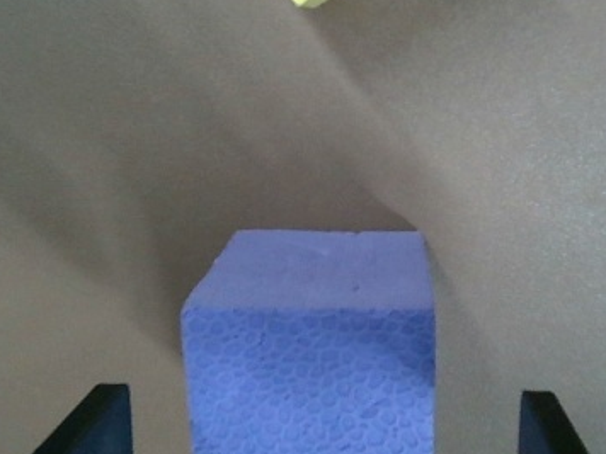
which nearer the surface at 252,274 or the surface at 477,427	the surface at 252,274
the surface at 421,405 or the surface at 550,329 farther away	the surface at 550,329
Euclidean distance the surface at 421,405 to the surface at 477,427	3.2 inches
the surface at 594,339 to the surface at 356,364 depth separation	2.3 inches
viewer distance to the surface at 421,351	6.0 inches
